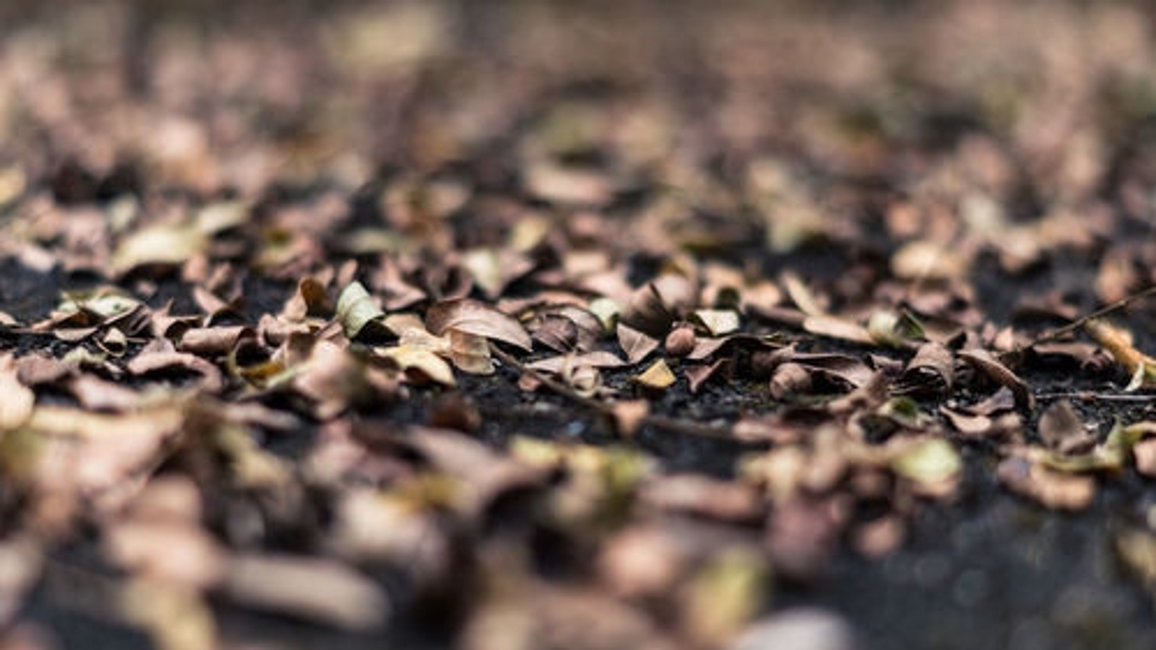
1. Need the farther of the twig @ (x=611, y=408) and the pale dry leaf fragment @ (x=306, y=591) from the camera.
twig
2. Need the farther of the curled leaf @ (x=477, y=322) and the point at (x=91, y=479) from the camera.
curled leaf @ (x=477, y=322)
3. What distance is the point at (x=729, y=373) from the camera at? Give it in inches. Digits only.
18.0
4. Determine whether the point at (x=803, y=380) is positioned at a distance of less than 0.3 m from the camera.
nope
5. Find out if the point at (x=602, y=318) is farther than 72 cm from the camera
nope
